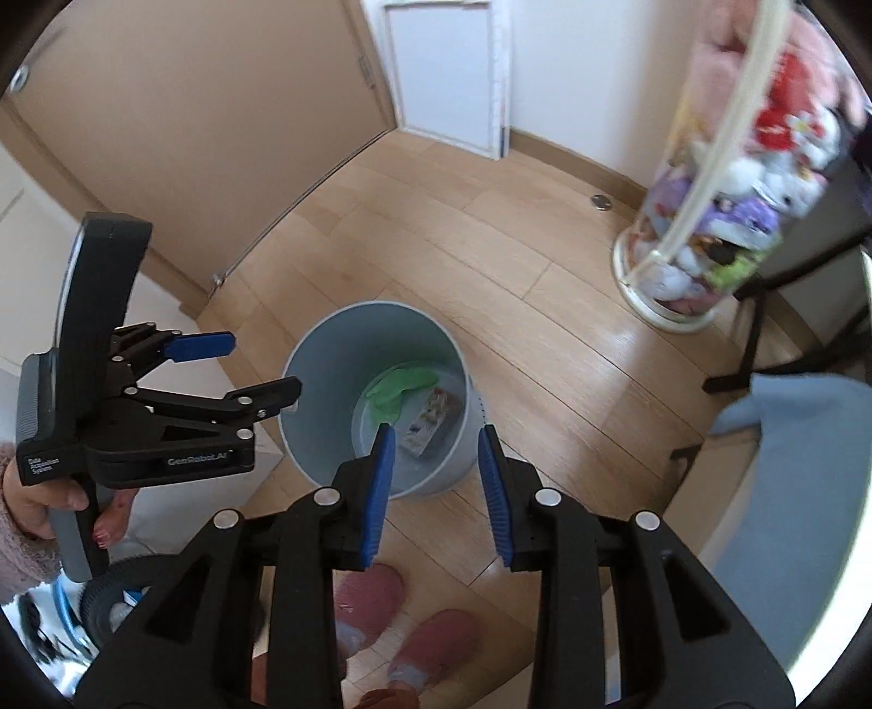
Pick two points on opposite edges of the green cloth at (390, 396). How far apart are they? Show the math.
Physical size ≈ 13.0 cm
Edge pixels: (370, 415), (423, 367)
Size in the image = √((423 − 370)² + (415 − 367)²) = 72 px
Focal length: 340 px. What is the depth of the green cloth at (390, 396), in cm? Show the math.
Depth = focal length × physical size / size in the image = 340 × 13.0 / 72 = 61.4 cm
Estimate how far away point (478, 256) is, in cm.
70.4
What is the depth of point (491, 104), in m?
0.67
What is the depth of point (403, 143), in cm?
90.0
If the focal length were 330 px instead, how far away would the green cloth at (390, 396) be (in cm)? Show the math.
Depth = focal length × physical size / size in the image = 330 × 13.0 / 72 = 59.6 cm
